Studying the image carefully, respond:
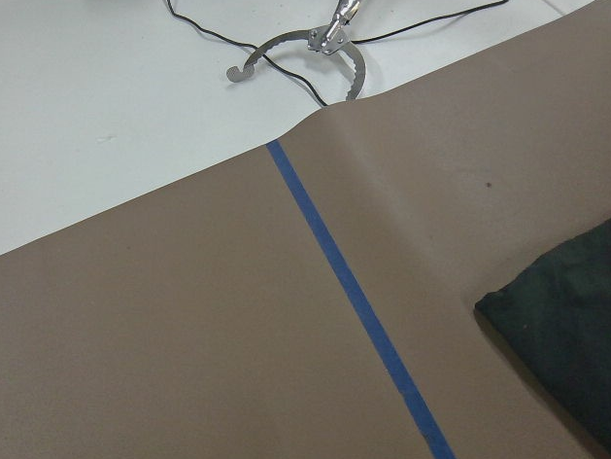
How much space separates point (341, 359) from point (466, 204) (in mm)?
137

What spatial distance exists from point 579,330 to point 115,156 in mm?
478

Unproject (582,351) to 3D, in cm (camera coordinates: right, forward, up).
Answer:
(15.4, 25.0, -6.8)

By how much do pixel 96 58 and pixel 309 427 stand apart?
0.57 meters

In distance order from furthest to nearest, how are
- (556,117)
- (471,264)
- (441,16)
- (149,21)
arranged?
(149,21) > (441,16) > (556,117) > (471,264)

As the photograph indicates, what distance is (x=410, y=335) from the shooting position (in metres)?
0.27

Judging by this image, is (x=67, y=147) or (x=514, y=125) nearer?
(x=514, y=125)

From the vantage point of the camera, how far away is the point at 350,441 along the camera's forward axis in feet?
0.81

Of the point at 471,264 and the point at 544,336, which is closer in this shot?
the point at 544,336

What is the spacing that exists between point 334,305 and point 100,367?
0.15 metres

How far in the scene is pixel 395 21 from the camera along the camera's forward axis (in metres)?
0.58

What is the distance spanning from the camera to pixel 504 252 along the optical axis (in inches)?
11.52

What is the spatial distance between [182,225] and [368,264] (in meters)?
0.14

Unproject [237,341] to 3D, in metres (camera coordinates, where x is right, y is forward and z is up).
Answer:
(-0.043, 0.284, -0.071)

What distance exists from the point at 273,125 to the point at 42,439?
1.200ft

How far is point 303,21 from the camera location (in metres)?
0.60

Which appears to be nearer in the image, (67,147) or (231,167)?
(231,167)

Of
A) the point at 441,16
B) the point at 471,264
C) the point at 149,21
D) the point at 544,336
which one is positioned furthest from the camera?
the point at 149,21

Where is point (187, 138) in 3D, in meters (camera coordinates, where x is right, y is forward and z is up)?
(-0.135, 0.519, 0.104)

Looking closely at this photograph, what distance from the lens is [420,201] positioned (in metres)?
0.32

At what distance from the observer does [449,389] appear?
0.837 feet

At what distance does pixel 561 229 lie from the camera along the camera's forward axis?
0.970 ft

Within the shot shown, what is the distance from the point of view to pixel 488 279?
28.5cm
